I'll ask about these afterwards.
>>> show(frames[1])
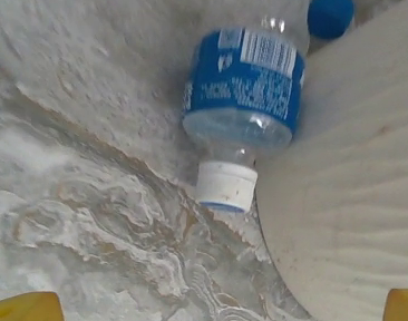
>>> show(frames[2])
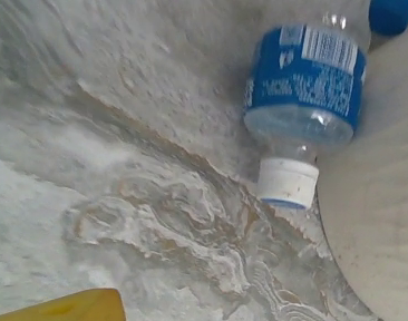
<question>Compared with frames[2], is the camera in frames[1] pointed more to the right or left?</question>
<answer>Right</answer>
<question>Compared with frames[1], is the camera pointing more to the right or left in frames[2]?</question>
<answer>Left</answer>
